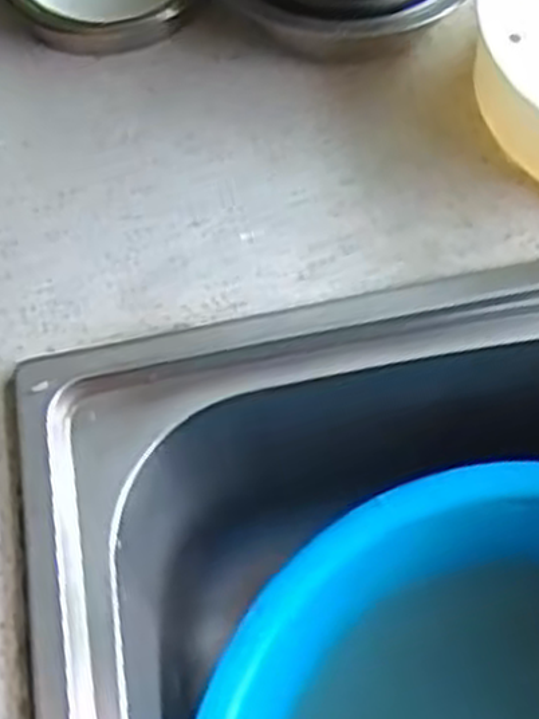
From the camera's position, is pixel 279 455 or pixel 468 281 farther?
pixel 279 455

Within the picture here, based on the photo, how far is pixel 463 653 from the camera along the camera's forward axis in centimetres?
58.8

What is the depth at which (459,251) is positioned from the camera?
53.1 centimetres

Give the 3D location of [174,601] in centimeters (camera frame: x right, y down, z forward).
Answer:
(-5.3, 13.5, 60.6)

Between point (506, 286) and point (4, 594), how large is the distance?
27.7 centimetres

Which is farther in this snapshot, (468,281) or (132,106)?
(132,106)

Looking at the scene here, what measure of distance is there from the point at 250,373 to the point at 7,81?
244 millimetres

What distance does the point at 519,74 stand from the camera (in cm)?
56.9

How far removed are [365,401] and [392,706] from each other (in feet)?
0.587

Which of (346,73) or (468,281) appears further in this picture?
(346,73)

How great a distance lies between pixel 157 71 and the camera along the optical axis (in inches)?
23.42

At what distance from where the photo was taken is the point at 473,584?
0.588m

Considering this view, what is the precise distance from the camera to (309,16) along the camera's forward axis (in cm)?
54.9

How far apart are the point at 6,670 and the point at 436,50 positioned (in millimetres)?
390

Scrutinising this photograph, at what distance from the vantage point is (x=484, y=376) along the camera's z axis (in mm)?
538

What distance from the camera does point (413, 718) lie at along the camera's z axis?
0.592 meters

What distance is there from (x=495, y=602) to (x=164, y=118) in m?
0.328

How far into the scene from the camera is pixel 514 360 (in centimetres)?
52.5

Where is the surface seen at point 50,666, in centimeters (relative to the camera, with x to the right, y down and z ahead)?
(-9.1, 12.7, 45.5)

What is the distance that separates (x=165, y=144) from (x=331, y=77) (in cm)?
10.3

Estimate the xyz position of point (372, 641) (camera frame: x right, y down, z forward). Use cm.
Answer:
(5.8, 15.8, 60.1)
